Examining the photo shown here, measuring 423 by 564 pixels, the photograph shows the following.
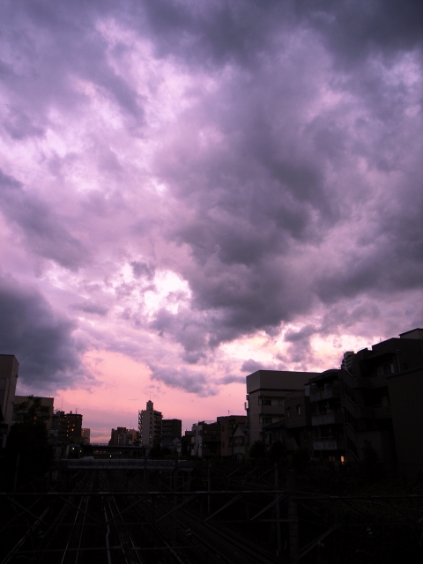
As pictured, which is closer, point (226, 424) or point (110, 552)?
point (110, 552)

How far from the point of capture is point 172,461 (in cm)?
4194

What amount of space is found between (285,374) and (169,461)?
29.6m

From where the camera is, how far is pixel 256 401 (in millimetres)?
62906

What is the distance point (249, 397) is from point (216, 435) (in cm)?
1484

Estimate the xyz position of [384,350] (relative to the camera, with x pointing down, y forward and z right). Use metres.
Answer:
(5.93, 34.09, 15.04)

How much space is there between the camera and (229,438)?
227ft

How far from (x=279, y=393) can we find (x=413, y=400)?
3736 centimetres

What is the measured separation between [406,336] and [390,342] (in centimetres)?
508

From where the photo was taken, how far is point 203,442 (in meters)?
73.9

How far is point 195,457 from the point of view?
235 ft

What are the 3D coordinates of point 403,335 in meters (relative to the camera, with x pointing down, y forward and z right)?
(5.13, 37.75, 18.44)

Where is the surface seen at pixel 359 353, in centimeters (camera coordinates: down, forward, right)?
(661, 3612, 1359)

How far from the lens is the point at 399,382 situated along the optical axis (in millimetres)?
28953

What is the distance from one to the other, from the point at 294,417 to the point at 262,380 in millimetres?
19609

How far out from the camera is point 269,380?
209 ft

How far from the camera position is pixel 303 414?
137ft

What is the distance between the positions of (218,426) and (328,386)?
4437 cm

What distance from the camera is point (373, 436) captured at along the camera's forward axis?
31.0m

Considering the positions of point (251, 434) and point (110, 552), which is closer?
point (110, 552)
